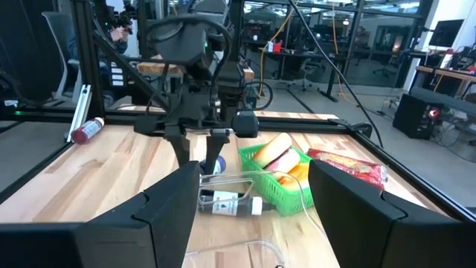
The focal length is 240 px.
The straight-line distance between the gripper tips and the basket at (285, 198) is 28 centimetres.
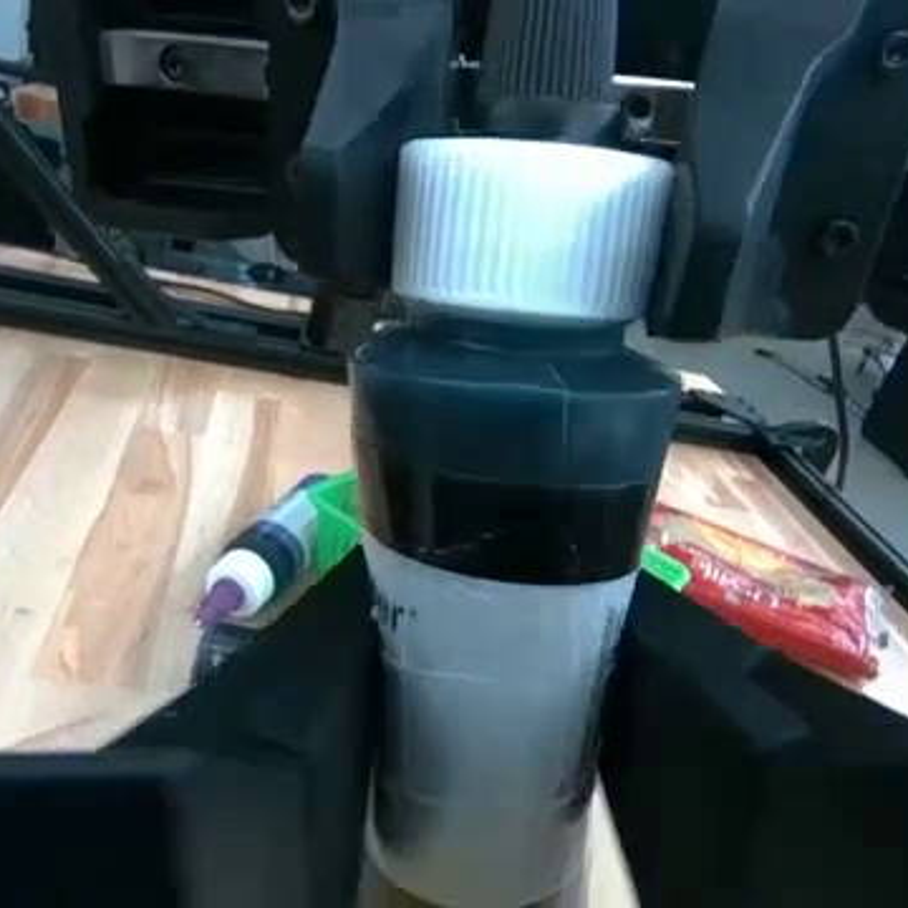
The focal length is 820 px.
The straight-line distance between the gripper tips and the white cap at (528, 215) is 5 centimetres.
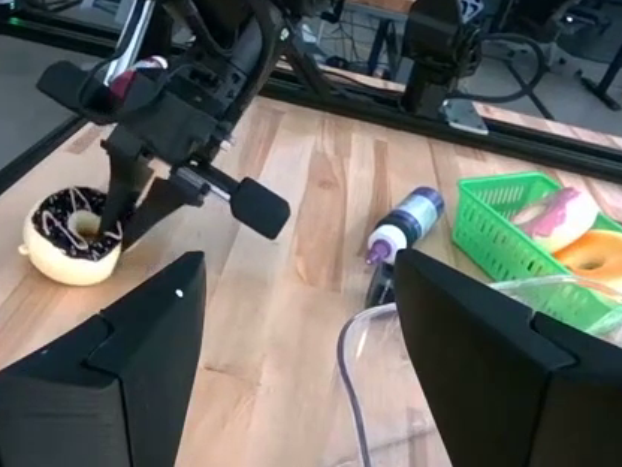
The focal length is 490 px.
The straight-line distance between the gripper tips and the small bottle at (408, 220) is 31 centimetres.
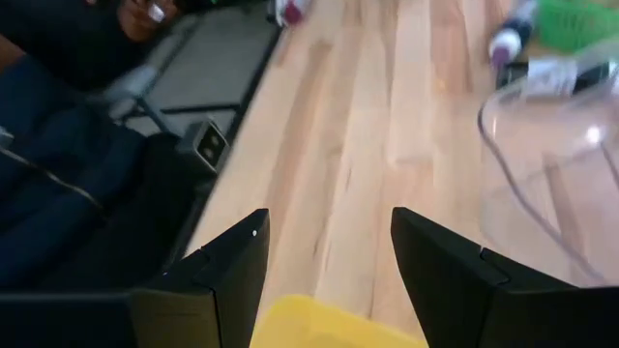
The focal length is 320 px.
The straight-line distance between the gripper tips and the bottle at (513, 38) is 34 centimetres.
